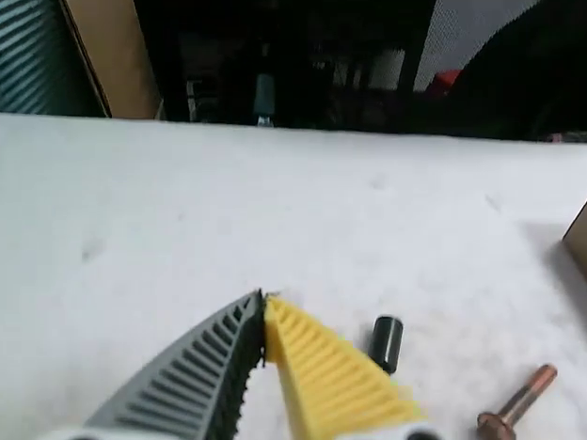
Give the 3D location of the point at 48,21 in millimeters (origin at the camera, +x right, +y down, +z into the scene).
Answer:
(-500, -406, 867)

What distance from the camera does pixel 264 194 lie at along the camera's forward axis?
39.1 cm

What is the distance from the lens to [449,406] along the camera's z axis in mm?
247

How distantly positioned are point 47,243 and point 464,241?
334 mm

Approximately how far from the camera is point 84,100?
101.2 cm

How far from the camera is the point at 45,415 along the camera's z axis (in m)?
0.229

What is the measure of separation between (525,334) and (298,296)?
0.156 m

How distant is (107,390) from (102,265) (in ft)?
0.335

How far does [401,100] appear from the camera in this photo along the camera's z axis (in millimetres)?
619

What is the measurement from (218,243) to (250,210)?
0.050 meters

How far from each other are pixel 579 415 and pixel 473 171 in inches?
9.94

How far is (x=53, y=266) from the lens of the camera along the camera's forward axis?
310 millimetres

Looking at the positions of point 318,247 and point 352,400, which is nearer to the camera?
point 352,400

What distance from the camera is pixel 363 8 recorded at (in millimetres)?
510

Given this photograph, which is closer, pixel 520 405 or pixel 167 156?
pixel 520 405

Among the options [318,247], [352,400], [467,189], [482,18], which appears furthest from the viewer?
[482,18]

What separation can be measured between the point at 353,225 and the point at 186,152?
191 mm

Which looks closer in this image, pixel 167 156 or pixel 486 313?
pixel 486 313

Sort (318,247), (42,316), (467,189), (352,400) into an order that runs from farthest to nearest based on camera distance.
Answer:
(467,189)
(318,247)
(42,316)
(352,400)

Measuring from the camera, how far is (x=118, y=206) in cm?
36.7

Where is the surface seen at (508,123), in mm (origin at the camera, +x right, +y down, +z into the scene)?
(340, -153, 675)

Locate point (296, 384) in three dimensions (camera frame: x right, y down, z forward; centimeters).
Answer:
(0.1, 3.4, 8.9)

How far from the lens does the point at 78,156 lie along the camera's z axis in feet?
1.387
